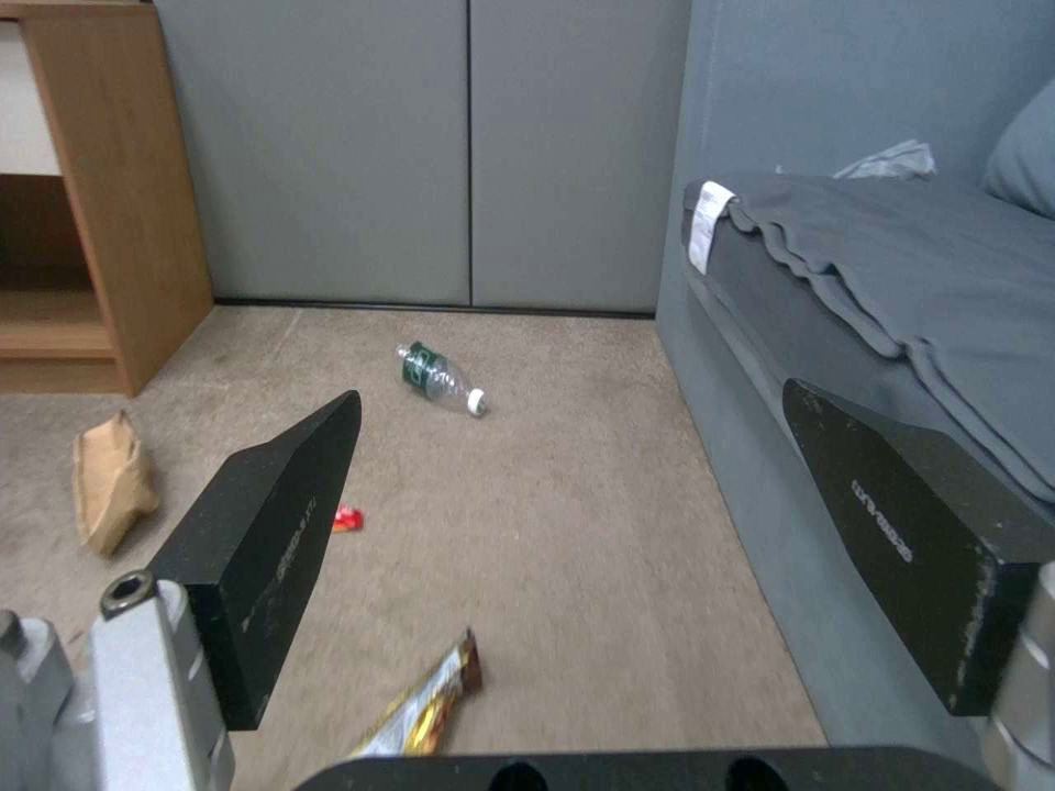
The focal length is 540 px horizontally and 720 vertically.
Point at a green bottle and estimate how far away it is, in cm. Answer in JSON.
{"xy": [441, 378], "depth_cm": 89.6}
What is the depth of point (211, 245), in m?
1.057
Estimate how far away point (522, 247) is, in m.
1.064
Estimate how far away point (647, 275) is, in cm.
109.7
